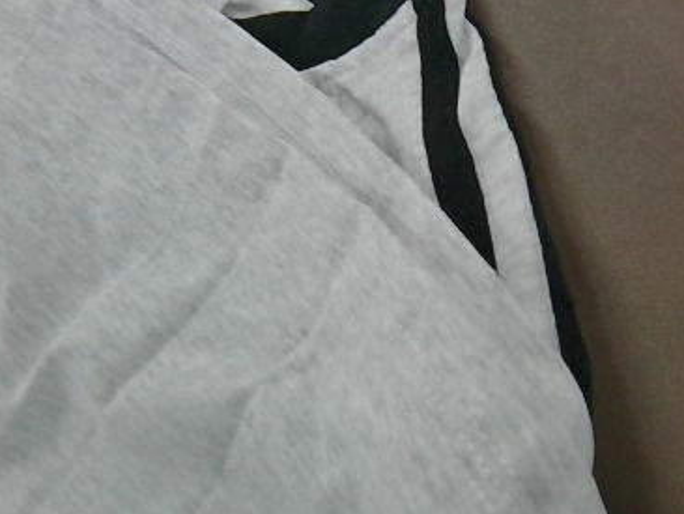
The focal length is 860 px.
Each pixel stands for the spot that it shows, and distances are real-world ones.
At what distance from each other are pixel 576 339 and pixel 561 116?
2.33 inches

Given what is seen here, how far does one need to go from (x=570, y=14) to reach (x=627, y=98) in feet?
0.10

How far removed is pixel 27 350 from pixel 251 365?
8.0 centimetres

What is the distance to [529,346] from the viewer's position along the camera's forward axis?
195mm

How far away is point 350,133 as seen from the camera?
0.810ft

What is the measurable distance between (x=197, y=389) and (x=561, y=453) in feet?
0.35

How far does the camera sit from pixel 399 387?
210 millimetres

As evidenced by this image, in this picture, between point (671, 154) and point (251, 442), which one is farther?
point (251, 442)

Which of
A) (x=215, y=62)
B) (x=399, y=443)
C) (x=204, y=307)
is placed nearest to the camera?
(x=399, y=443)

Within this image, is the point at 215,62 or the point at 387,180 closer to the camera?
the point at 387,180

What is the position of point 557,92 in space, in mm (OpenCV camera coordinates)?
(57, -44, 225)

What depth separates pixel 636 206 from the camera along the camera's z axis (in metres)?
0.21

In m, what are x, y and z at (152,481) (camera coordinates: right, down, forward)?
(-0.052, 0.062, 0.246)

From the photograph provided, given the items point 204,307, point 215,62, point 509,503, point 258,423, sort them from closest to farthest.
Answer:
point 509,503 < point 258,423 < point 204,307 < point 215,62

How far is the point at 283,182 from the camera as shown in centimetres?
25.3

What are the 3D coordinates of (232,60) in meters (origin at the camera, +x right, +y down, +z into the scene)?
(-0.034, -0.061, 0.272)

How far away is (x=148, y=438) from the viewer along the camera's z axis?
0.25m

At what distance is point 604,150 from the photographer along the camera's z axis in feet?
0.71

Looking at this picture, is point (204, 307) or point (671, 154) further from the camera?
point (204, 307)

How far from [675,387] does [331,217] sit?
102 mm

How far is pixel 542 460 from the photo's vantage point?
0.18 metres

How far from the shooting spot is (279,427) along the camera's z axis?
228 millimetres
